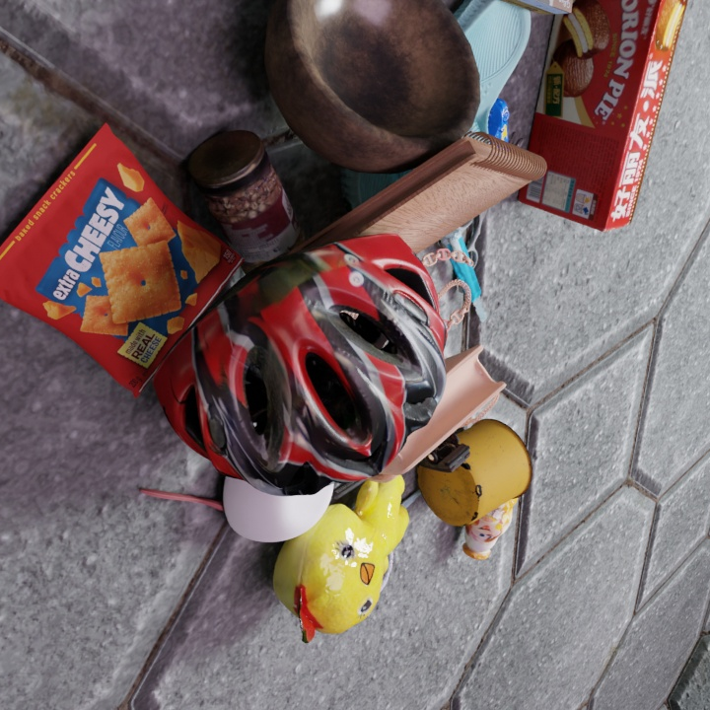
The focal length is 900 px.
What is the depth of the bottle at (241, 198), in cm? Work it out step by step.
Edge pixels: (212, 135), (282, 254)
Physical size parallel to the image plane ≈ 10.3 cm
Size in pixels = sqrt((282 - 212)^2 + (254 - 135)^2) = 138 px
Distance from the camera = focal length * physical size / size in pixels = 900 * 10.3 / 138 = 67.2 cm
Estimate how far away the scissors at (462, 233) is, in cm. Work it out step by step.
Edge pixels: (499, 125), (472, 298)
Physical size parallel to the image plane ≈ 18.1 cm
Size in pixels = sqrt((499 - 472)^2 + (298 - 125)^2) = 175 px
Distance from the camera = focal length * physical size / size in pixels = 900 * 18.1 / 175 = 93.1 cm
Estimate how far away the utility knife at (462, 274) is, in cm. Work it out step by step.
Edge pixels: (454, 230), (483, 321)
Physical size parallel to the image plane ≈ 10.0 cm
Size in pixels = sqrt((483 - 454)^2 + (321 - 230)^2) = 96 px
Distance from the camera = focal length * physical size / size in pixels = 900 * 10.0 / 96 = 93.8 cm
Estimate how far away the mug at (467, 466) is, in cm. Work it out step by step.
Edge pixels: (423, 498), (524, 442)
Physical size parallel to the image plane ≈ 13.3 cm
Size in pixels = sqrt((524 - 423)^2 + (498 - 442)^2) = 115 px
Distance from the camera = focal length * physical size / size in pixels = 900 * 13.3 / 115 = 104.1 cm
